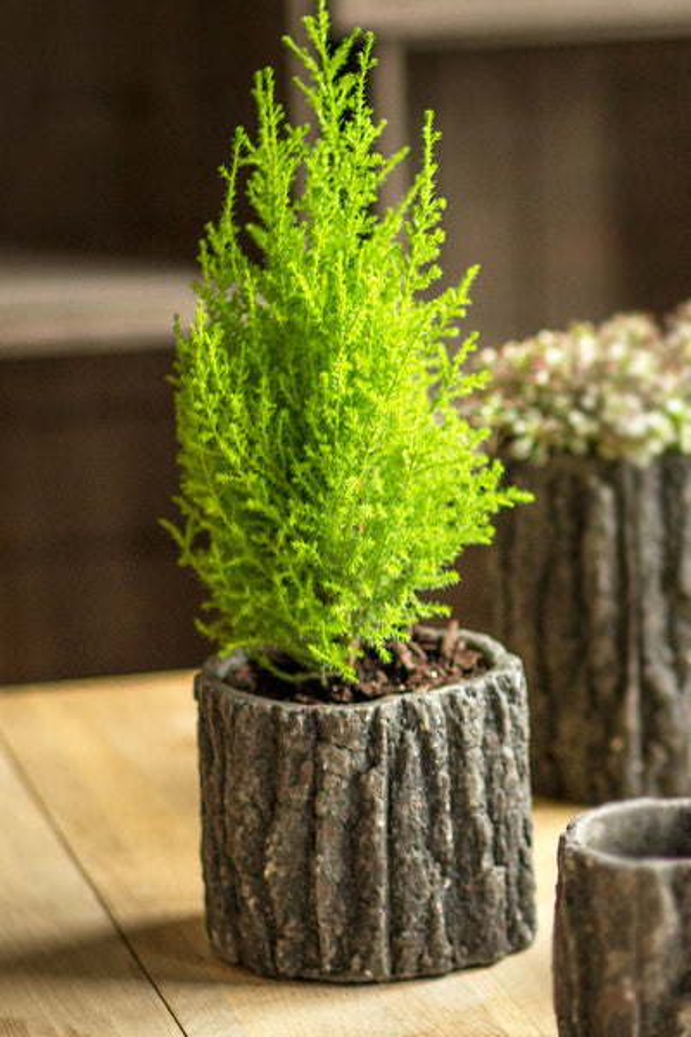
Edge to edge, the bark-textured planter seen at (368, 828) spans 12.5 cm.
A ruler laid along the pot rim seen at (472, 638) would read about 13.0 cm.
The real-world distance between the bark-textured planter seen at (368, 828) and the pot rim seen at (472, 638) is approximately 10.9 cm.
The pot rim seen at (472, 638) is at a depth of 97.0 cm.
